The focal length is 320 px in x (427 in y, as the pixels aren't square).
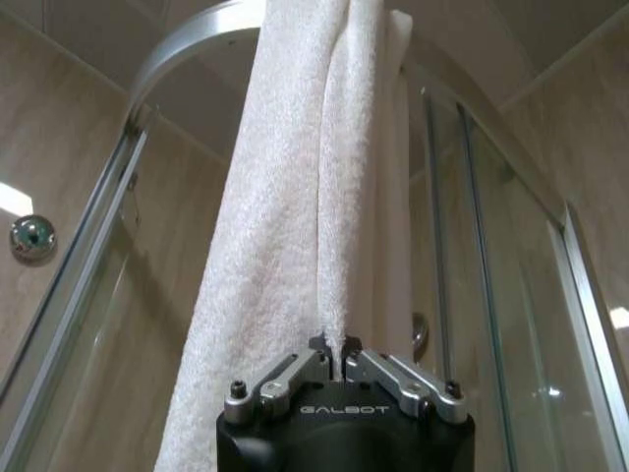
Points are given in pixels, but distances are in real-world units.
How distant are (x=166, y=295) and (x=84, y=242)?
0.497 m

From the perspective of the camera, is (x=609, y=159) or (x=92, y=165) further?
(x=92, y=165)

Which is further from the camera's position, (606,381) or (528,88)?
(528,88)

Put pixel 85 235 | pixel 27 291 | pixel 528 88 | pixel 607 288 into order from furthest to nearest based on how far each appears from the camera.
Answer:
pixel 528 88 → pixel 27 291 → pixel 607 288 → pixel 85 235

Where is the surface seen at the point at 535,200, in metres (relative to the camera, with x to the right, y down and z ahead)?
(0.487, -0.063, 0.720)

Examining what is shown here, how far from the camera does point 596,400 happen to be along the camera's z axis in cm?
58.9

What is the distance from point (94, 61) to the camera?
1028 millimetres

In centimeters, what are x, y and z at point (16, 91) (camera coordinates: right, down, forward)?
(-87.7, -31.3, 91.9)

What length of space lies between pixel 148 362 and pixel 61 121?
0.612 metres

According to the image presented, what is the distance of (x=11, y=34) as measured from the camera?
3.123 feet

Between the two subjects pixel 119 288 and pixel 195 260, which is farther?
pixel 195 260

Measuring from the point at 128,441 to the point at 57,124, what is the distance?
0.731 meters

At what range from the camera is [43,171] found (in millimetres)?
906

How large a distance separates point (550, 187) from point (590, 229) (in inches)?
4.69

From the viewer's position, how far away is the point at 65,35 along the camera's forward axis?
97.6cm

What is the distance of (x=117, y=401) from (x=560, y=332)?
109.2 centimetres

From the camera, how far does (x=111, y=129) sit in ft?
3.436

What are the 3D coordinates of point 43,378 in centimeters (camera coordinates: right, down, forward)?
(-38.9, 14.9, 44.4)

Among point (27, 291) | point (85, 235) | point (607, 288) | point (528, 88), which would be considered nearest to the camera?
point (85, 235)

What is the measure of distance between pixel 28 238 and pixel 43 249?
0.039 metres

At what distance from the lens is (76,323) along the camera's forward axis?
0.497 m

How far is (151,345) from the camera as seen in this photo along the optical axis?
37.40 inches

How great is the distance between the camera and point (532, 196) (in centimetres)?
71.0
